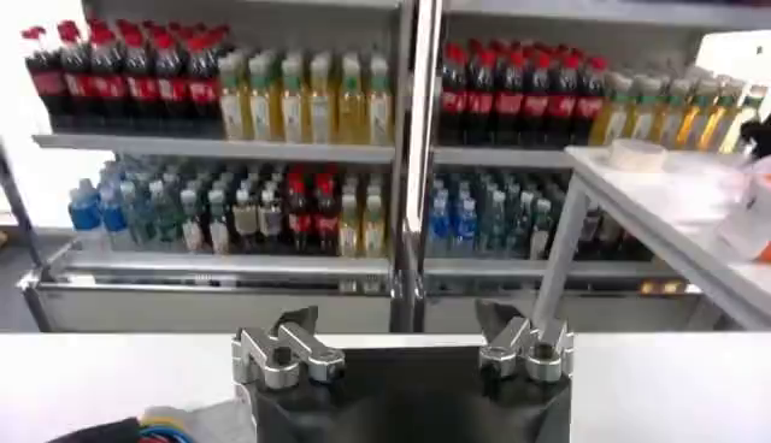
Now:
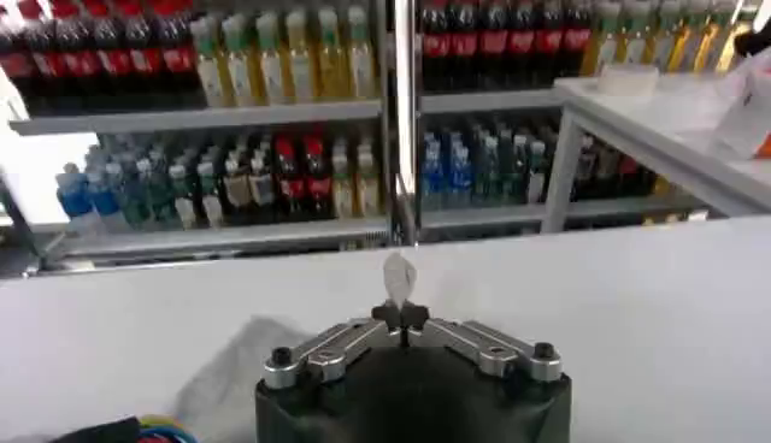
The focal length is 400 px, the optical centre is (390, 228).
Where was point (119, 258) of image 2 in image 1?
[121, 275]
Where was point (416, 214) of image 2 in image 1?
[419, 260]
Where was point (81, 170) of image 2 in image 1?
[94, 185]
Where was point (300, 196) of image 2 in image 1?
[306, 231]
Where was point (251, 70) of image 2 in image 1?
[272, 107]
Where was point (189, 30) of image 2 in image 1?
[217, 65]
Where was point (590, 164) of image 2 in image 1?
[594, 226]
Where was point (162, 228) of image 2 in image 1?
[166, 249]
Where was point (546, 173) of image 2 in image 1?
[550, 232]
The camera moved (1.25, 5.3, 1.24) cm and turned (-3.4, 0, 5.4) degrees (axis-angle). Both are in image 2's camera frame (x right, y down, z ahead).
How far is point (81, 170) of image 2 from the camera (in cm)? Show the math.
In image 1: (94, 185)
Lens distortion: small
Corrected for the turn = (94, 185) rotated by (3.4, 0, -5.4) degrees = (88, 189)
Parallax in y = 189 - 170 = 19 px
Pixels from centre = 189 - 228 = -39 px
Depth = (focal length · move down - pixels from centre · move ahead) / parallax = (400 · 5.3 - (-39) · 1.24) / 19 = (2120 - (-48.36)) / 19 = 2168.36 / 19 = 114.1 cm
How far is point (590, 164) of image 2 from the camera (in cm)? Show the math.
In image 1: (594, 226)
Lens distortion: small
Corrected for the turn = (594, 226) rotated by (3.4, 0, -5.4) degrees = (592, 183)
Parallax in y = 183 - 164 = 19 px
Pixels from centre = 183 - 228 = -45 px
Depth = (focal length · move down - pixels from centre · move ahead) / parallax = (400 · 5.3 - (-45) · 1.24) / 19 = (2120 - (-55.8)) / 19 = 2175.8 / 19 = 114.5 cm
